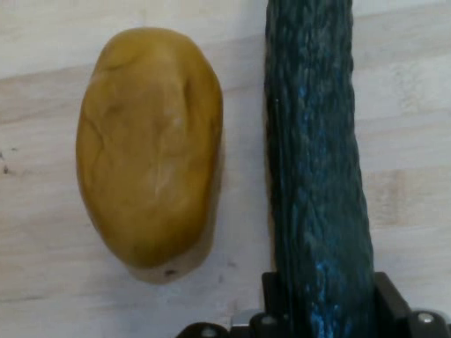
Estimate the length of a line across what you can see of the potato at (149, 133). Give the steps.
True size ≈ 10.7 cm
Opposite edges: (149, 28), (149, 282)
Size in the image = 282 − 28 = 254 px
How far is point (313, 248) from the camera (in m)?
0.155
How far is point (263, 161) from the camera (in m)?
0.235
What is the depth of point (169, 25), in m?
0.255
